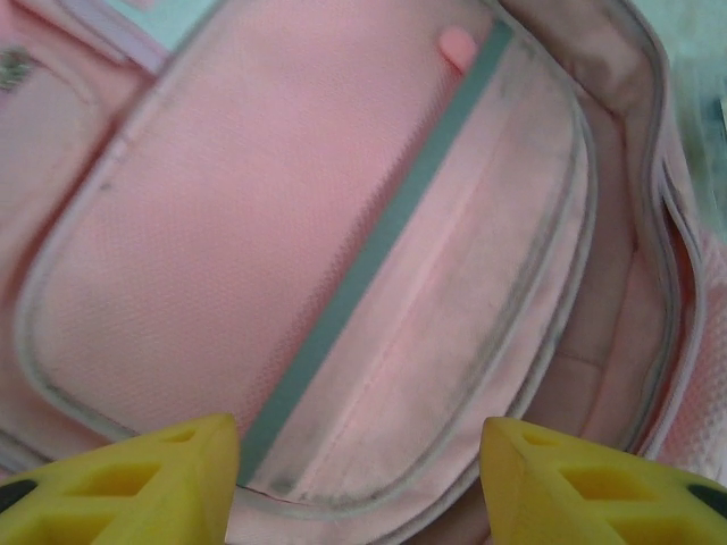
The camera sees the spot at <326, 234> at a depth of 0.16 metres.
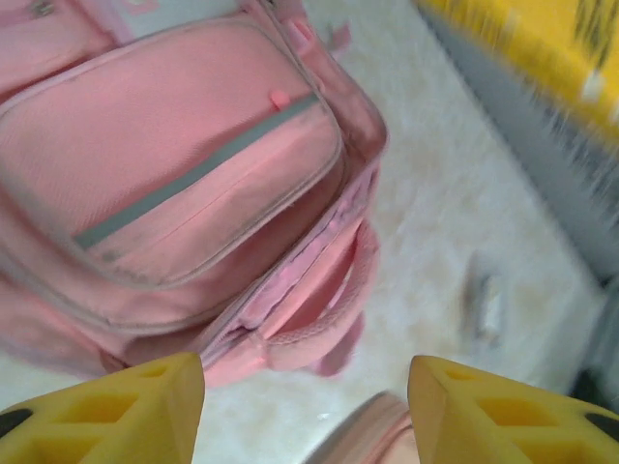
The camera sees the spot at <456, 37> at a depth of 0.63 metres.
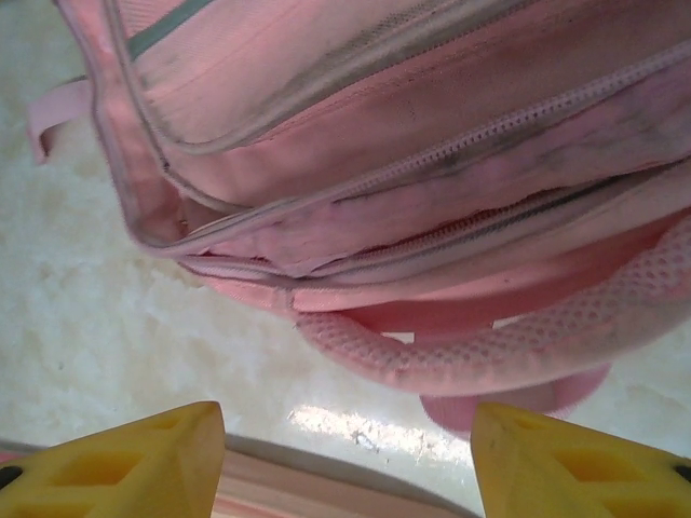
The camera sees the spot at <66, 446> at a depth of 0.07 metres.
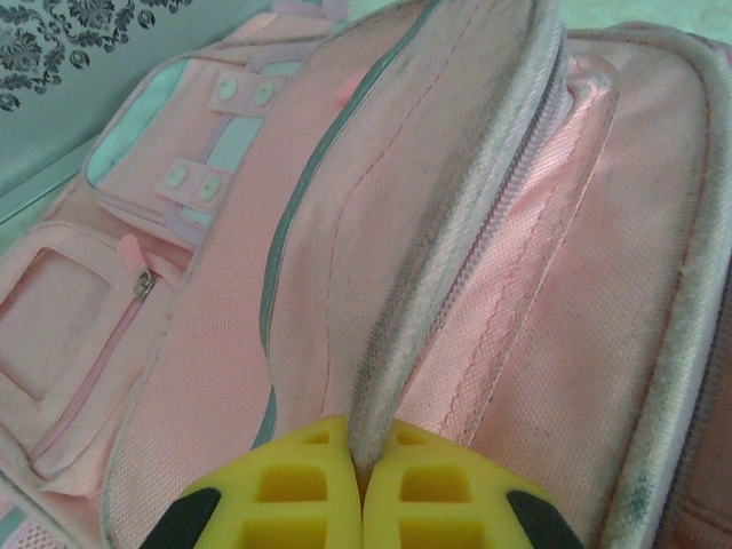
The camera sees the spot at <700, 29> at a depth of 0.39 metres.
